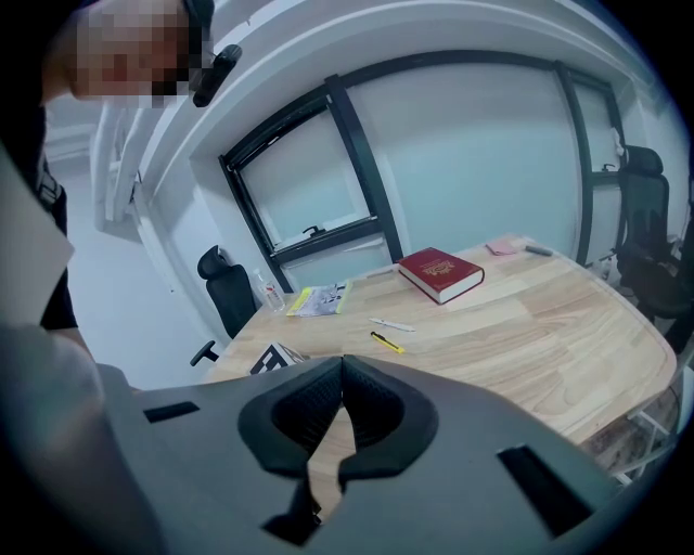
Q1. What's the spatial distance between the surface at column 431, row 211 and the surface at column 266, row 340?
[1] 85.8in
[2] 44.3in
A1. 2

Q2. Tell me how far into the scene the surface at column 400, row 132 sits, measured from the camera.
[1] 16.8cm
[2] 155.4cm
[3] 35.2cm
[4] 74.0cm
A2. 4

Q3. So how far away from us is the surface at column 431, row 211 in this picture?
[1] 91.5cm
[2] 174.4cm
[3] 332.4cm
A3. 1

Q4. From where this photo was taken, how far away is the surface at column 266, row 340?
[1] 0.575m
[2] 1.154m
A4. 1

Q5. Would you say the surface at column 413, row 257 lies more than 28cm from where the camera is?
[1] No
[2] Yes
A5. 2

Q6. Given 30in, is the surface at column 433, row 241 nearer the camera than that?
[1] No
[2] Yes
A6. 1

